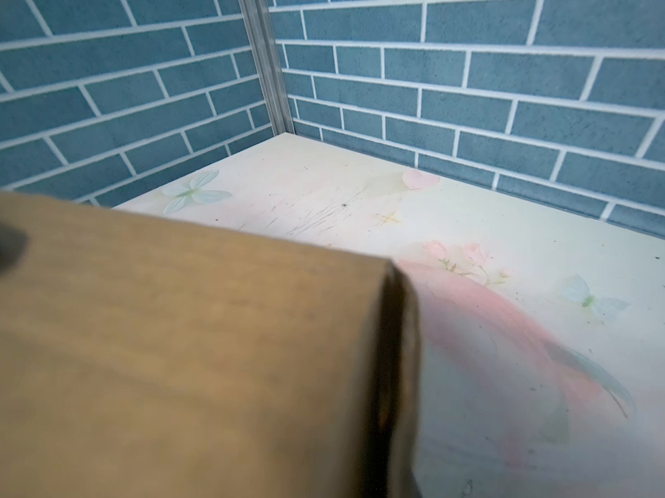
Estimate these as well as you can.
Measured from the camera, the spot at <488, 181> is 368 mm away.
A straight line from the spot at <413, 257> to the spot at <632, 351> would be 171 mm long.
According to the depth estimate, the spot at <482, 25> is 295 mm from the camera.
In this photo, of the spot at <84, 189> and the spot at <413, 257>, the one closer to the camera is the spot at <413, 257>.
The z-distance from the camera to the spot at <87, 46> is 404 mm.
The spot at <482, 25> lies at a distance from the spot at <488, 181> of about 166 mm.
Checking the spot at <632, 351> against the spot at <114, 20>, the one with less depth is the spot at <632, 351>.
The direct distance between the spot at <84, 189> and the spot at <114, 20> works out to 213 mm.
